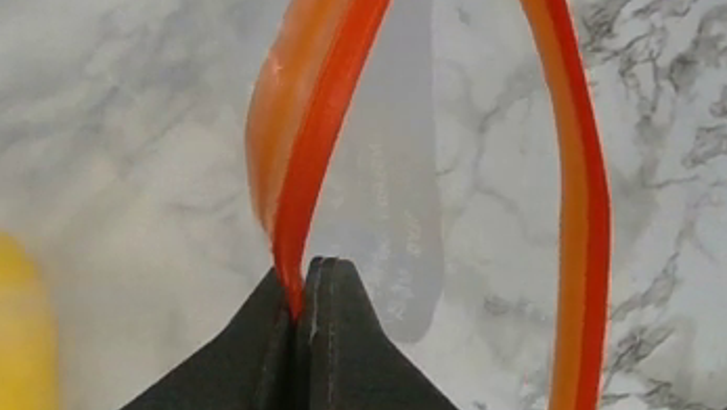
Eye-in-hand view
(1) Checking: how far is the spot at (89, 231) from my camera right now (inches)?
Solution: roughly 14.6 inches
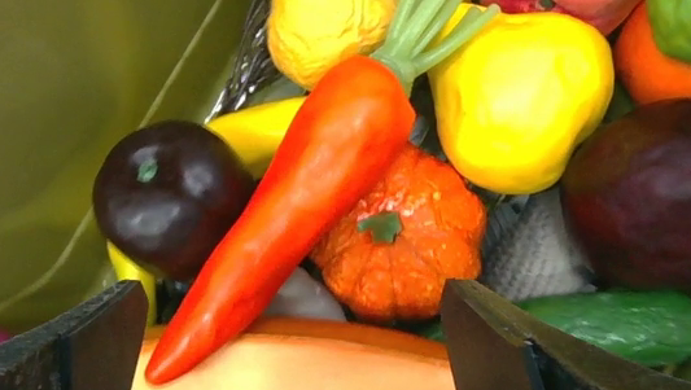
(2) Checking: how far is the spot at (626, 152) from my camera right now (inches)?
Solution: roughly 8.3 inches
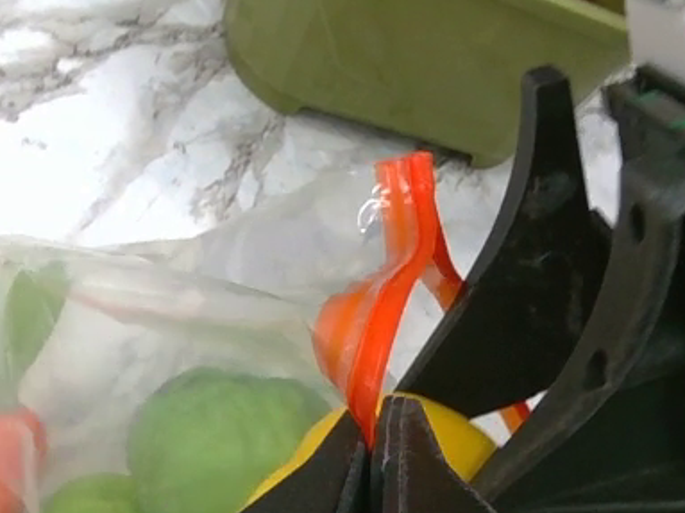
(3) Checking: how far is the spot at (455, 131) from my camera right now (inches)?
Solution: roughly 20.1 inches
